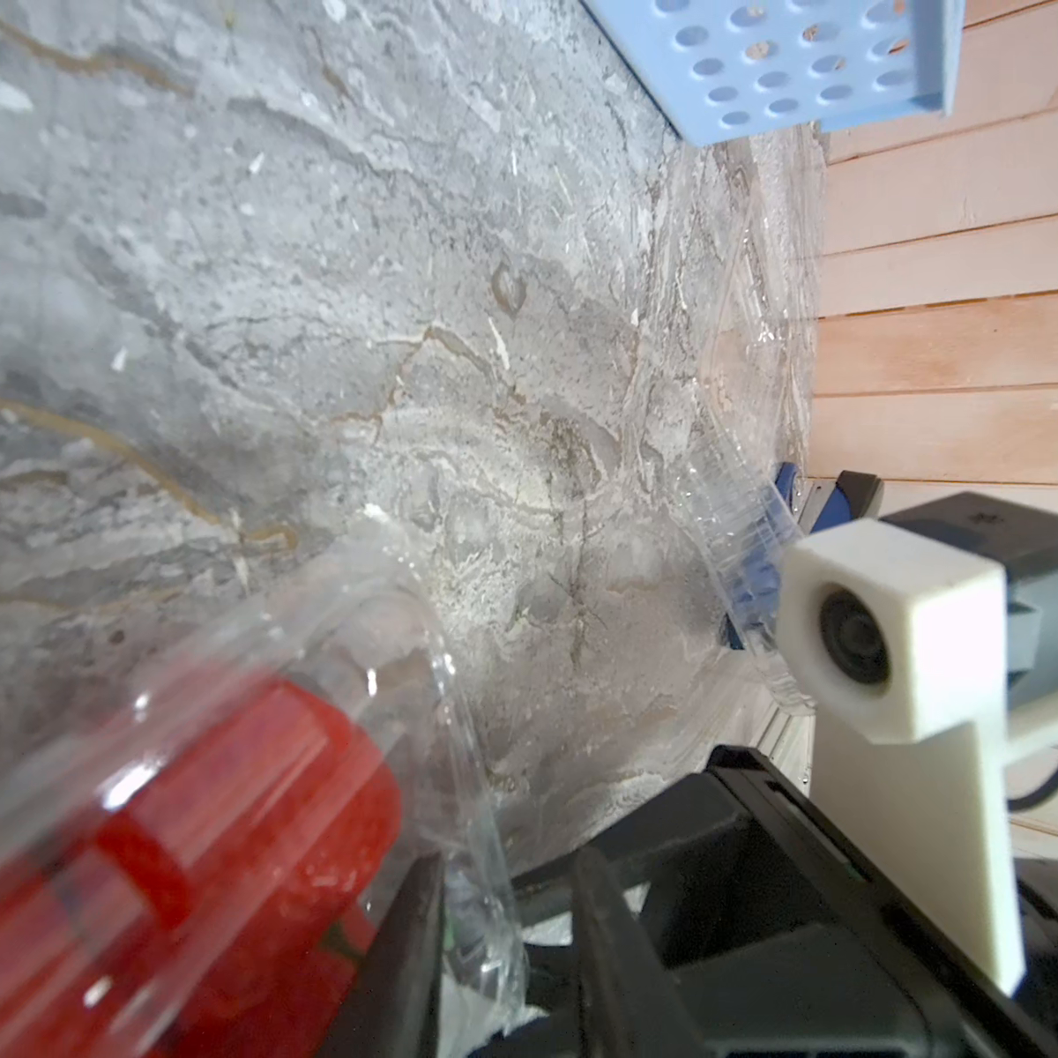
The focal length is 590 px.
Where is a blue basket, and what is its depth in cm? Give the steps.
Location: (741, 68)
Edge pixels: (635, 73), (956, 73)
Size in the image = 956 - 635 = 321 px
Actual size ≈ 8.7 cm
Distance = focal length · actual size / size in the image = 590 · 8.7 / 321 = 16.0 cm
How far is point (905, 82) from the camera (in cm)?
17.0
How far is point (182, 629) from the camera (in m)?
0.09
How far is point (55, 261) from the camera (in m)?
0.07
